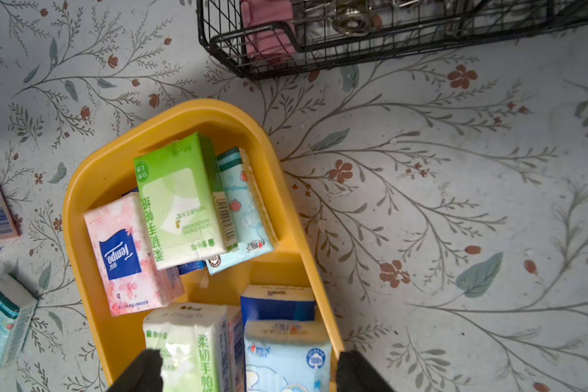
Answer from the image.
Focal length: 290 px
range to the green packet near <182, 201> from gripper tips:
11.3cm
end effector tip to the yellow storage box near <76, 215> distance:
18.4cm
